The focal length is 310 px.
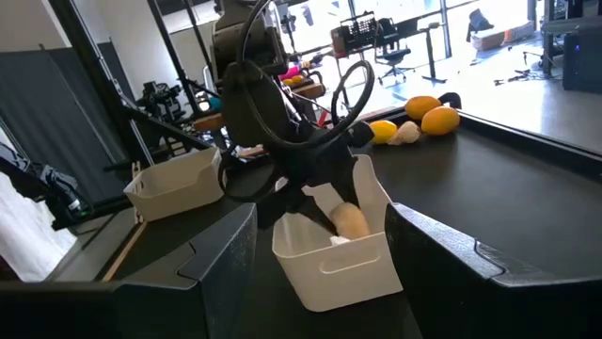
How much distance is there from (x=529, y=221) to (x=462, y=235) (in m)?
0.350

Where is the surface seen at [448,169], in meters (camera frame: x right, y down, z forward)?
(0.242, -0.003, 0.497)

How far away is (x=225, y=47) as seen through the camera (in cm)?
30.7

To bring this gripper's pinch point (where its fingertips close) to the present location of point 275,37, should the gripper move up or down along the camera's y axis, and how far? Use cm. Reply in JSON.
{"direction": "up", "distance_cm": 15.9}

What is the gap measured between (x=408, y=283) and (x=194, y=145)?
0.731 metres

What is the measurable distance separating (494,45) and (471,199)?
13.667ft

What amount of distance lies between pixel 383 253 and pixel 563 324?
0.758 feet

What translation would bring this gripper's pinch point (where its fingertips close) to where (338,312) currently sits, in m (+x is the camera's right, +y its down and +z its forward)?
(0.029, 0.126, 0.202)

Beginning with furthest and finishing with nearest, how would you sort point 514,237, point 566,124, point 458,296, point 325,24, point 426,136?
1. point 325,24
2. point 566,124
3. point 426,136
4. point 514,237
5. point 458,296

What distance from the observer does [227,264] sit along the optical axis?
0.075 metres

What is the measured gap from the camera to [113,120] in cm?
68.6

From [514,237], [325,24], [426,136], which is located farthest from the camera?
[325,24]

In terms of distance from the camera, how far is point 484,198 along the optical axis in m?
0.405

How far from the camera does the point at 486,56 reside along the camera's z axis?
3781mm

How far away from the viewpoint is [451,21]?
3615mm

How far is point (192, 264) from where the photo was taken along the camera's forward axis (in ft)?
0.212

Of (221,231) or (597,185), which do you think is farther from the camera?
(597,185)

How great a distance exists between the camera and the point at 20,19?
8.635 ft

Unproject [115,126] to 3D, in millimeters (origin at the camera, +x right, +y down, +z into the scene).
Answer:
(-420, -100, 692)

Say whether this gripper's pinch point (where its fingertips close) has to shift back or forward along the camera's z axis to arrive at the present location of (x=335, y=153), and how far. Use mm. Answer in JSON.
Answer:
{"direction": "forward", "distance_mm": 198}

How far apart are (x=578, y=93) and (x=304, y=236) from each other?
3.228 metres

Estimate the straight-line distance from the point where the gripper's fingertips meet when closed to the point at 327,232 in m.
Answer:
0.305

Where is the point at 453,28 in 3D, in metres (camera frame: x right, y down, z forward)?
(1.856, -1.705, 3.645)

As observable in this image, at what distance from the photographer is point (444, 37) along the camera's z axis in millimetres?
3613

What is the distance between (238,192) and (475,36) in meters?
4.101

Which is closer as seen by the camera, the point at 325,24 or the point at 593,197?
the point at 593,197

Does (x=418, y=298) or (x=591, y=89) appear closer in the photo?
(x=418, y=298)
